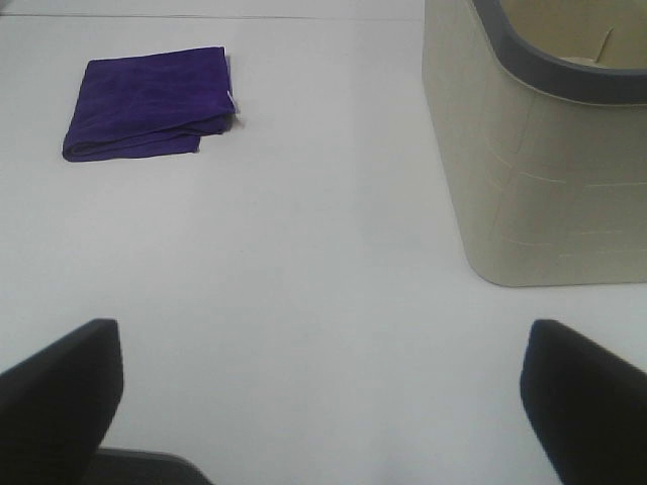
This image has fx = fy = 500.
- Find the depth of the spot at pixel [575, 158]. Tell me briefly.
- Maybe 29.2 centimeters.
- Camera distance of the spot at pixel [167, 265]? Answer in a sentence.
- It's about 43.3 centimeters away.
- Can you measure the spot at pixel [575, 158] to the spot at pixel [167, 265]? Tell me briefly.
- About 32.0 centimeters apart.
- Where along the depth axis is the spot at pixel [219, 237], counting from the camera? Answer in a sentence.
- The spot at pixel [219, 237] sits about 45.0 centimeters away.
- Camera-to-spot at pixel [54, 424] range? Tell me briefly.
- Depth: 9.1 centimeters.
